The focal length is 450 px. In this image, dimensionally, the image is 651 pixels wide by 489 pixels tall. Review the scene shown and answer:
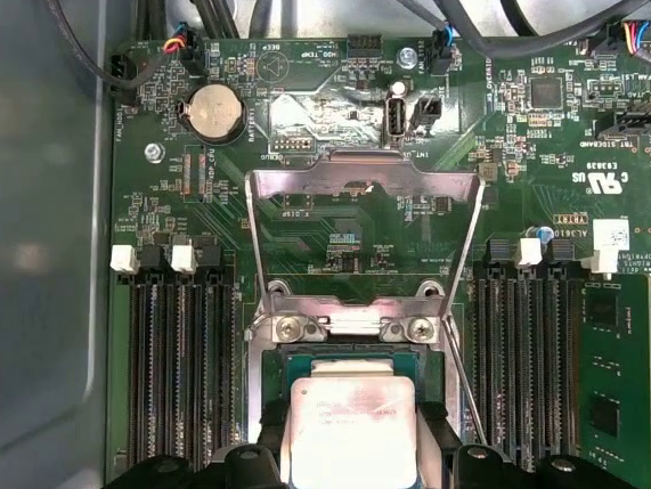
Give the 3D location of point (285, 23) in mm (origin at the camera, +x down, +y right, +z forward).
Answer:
(-91, -16, 186)

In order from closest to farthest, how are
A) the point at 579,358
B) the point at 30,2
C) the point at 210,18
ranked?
the point at 30,2, the point at 579,358, the point at 210,18

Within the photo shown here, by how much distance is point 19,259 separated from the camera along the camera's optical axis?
124 millimetres

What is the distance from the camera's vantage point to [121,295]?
16.4cm

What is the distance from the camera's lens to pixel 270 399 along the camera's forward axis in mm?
161

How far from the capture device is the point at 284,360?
0.16 meters

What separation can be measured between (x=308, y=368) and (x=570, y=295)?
0.10 meters

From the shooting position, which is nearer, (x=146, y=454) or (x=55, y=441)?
(x=55, y=441)

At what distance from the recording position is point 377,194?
165 mm

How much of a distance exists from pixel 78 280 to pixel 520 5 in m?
0.20

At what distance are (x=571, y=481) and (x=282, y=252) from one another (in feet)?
0.36

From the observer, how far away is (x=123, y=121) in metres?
0.17

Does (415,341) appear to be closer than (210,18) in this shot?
Yes

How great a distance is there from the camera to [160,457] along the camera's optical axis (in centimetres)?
10.9

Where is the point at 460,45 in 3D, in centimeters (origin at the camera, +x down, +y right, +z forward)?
(-7.5, 5.1, 16.9)

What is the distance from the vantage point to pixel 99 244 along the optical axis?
0.535 ft

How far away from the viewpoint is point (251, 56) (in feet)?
0.56

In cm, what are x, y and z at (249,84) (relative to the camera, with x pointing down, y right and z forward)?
(-6.0, -2.9, 17.0)

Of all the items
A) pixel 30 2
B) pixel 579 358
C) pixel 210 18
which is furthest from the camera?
pixel 210 18

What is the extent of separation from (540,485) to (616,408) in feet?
0.17

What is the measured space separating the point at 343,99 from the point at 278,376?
0.341ft

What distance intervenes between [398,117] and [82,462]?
160 mm

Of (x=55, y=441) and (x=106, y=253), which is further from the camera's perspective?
(x=106, y=253)
